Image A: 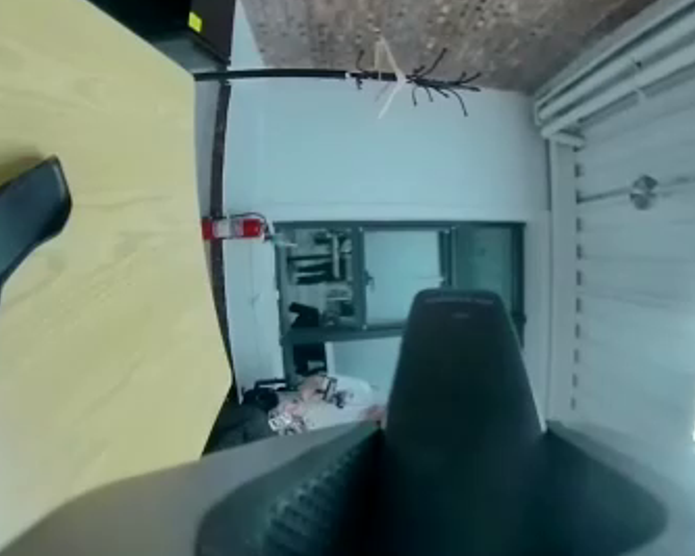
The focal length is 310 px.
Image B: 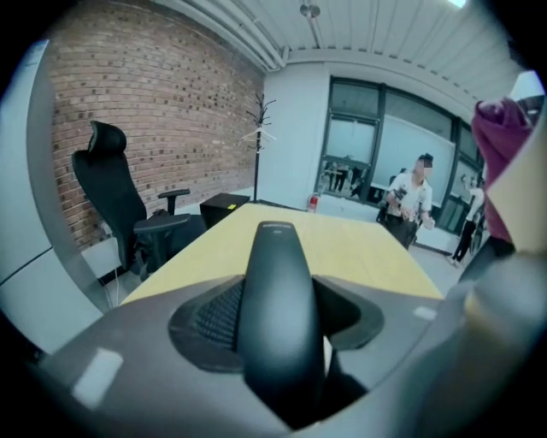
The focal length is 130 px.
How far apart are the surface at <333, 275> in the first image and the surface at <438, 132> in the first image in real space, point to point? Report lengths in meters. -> They're about 1.39 metres apart.
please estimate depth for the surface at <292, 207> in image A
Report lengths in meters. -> The depth is 2.34 metres.
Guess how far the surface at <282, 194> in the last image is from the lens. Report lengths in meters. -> The depth is 2.42 metres.
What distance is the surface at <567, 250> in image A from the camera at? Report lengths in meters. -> Depth: 2.11 metres.
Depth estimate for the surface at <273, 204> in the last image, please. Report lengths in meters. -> 2.50 metres from the camera.
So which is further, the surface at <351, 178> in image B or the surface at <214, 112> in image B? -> the surface at <351, 178> in image B
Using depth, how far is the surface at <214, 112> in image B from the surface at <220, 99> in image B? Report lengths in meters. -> Close to 0.21 metres.
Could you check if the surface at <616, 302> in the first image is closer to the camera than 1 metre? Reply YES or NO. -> NO.
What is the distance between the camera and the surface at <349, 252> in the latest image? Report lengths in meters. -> Approximately 0.29 metres.
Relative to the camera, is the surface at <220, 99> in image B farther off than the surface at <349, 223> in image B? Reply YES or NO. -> YES.
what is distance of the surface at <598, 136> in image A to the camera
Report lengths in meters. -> 1.73 metres, roughly.
